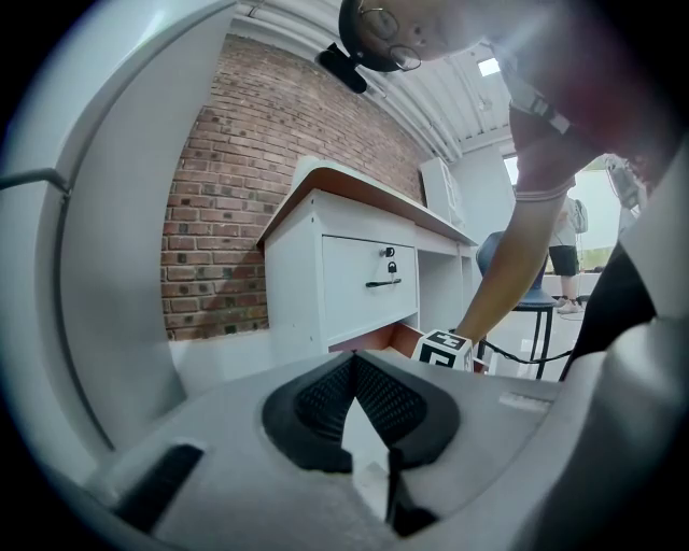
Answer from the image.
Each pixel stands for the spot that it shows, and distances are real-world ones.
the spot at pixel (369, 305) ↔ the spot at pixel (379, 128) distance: 184.6 centimetres.
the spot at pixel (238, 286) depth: 60.4 centimetres.
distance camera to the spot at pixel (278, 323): 49.4 centimetres.
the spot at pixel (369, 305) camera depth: 32.8 centimetres.
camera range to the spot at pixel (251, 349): 56.4 centimetres.
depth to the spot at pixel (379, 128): 129.9 centimetres.
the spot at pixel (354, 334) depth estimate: 29.5 centimetres.
